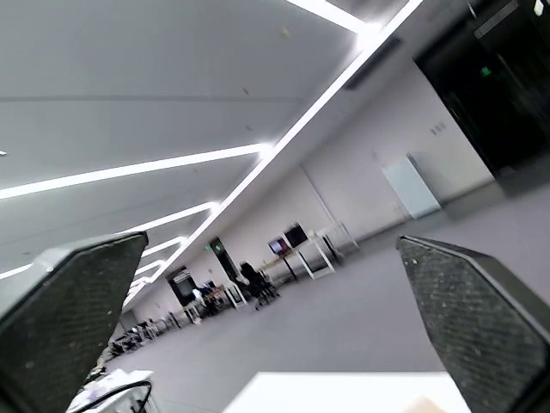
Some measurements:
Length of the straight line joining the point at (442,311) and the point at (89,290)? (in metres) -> Straight line: 0.091 meters.
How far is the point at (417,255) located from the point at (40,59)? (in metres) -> ~2.294 meters
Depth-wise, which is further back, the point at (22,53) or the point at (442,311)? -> Probably the point at (22,53).
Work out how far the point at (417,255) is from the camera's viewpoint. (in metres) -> It's about 0.083 meters away.
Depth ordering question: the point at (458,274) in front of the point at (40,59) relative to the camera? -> yes
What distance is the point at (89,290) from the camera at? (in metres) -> 0.063 meters or so.
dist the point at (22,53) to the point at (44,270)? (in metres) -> 2.222 meters
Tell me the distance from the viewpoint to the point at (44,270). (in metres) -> Its depth is about 0.054 meters.
